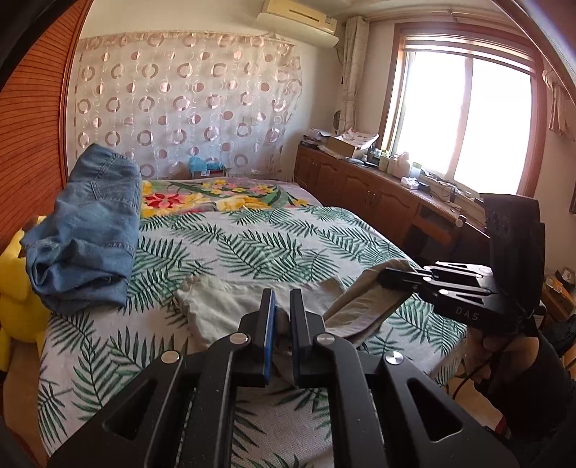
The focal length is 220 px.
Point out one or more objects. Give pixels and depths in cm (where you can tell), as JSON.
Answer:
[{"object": "window", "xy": [464, 122]}, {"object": "bed", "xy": [274, 238], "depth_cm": 42.0}, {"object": "pants", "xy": [230, 310], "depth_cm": 21.7}]

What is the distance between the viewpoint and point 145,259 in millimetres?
298

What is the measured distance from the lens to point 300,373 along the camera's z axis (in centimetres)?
6.4

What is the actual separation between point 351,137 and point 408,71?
0.99m

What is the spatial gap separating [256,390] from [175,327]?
0.11 m

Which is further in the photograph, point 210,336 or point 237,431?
point 210,336

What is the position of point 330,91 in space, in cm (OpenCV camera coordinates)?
(54.0, -170.2, 205.2)

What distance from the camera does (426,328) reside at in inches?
10.61

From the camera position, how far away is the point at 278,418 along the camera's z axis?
0.498 feet

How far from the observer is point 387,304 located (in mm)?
172

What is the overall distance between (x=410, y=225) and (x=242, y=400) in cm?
148.5

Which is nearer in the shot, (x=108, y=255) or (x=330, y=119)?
(x=108, y=255)

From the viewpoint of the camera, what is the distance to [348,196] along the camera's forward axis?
5.871 feet

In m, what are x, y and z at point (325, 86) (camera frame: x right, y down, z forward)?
(0.475, -1.730, 1.998)

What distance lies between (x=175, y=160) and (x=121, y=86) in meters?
0.93

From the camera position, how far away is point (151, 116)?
4.775 feet

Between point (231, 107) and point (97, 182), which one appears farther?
point (231, 107)

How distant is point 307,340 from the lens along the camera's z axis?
0.08 metres
